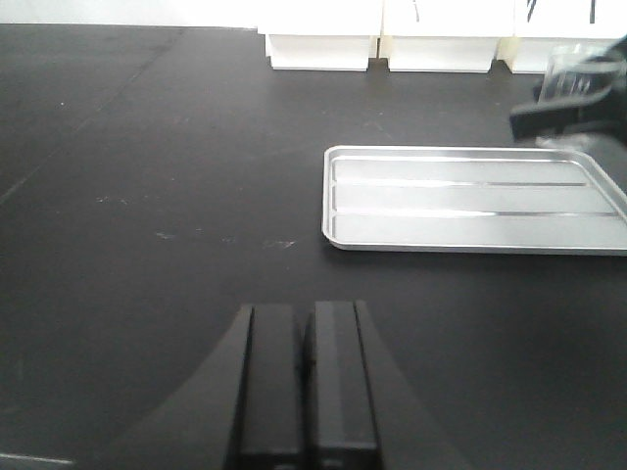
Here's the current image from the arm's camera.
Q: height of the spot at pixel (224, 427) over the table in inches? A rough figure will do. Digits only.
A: 6
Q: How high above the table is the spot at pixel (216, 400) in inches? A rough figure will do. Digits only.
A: 6
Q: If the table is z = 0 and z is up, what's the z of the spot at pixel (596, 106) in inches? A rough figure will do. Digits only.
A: 4
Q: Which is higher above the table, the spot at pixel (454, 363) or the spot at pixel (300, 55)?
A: spot at pixel (300, 55)
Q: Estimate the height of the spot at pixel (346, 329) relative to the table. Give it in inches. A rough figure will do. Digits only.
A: 6
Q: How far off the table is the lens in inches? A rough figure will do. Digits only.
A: 9
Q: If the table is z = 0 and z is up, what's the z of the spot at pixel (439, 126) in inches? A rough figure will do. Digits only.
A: 0
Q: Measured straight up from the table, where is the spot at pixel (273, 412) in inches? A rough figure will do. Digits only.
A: 6
